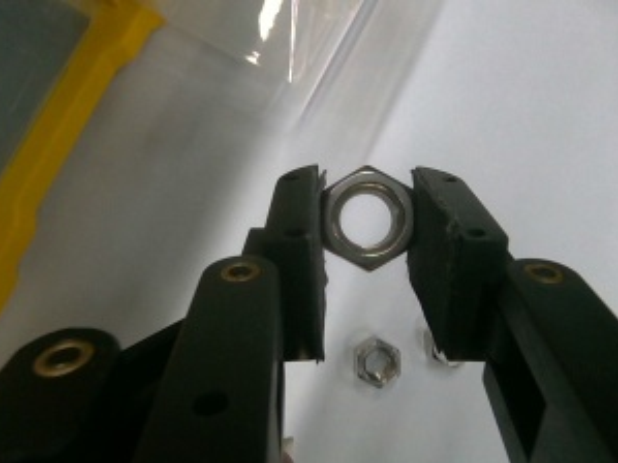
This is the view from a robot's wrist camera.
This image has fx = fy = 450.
> In the real world, how wide is the hex nut seen at (379, 356)? Use m. Just the number.
0.021
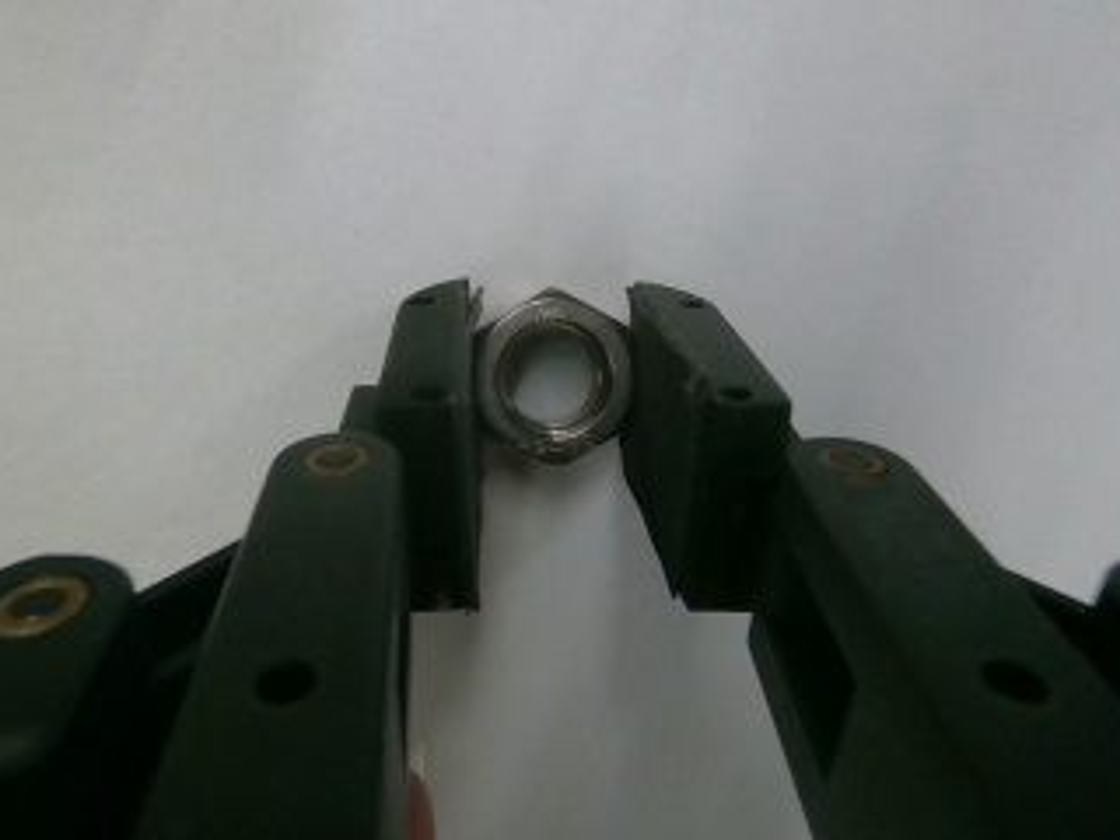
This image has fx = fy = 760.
> In the real world, how wide is the steel hex nut? Use m. Just the number.
0.020
